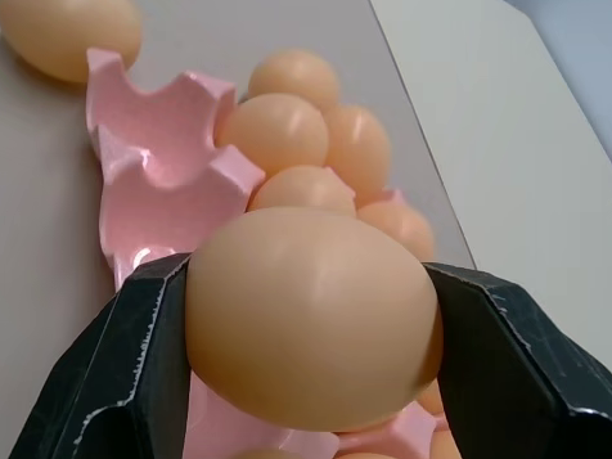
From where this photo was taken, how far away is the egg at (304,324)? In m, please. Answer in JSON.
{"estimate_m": 0.078}
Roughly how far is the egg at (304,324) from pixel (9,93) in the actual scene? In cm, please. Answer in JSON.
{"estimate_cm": 15.0}
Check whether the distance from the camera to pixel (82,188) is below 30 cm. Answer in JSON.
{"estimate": true}
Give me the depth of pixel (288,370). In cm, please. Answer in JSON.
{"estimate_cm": 7.7}
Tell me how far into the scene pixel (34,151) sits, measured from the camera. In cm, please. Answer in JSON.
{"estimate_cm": 16.4}
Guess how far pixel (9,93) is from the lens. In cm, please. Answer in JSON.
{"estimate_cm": 16.9}
